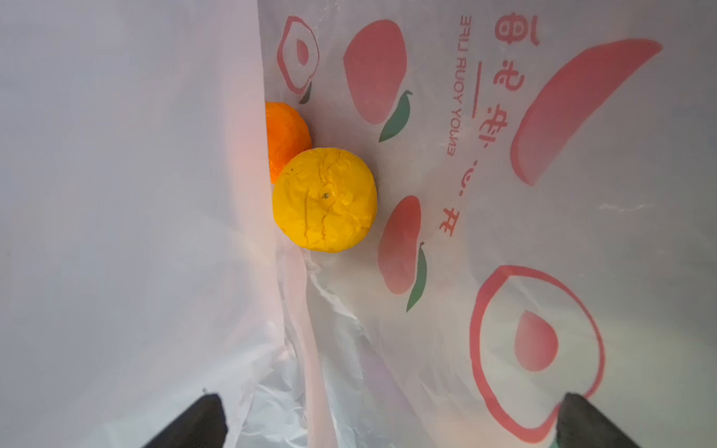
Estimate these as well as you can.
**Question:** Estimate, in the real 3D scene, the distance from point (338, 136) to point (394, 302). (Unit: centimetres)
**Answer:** ~12.5 centimeters

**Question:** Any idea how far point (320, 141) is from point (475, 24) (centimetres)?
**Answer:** ~14.3 centimeters

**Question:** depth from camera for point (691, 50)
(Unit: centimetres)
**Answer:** ~11.5 centimeters

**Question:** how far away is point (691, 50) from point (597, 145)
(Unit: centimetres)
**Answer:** ~4.3 centimeters

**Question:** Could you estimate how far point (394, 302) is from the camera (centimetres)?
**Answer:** ~27.5 centimeters

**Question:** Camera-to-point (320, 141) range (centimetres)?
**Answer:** ~27.7 centimeters

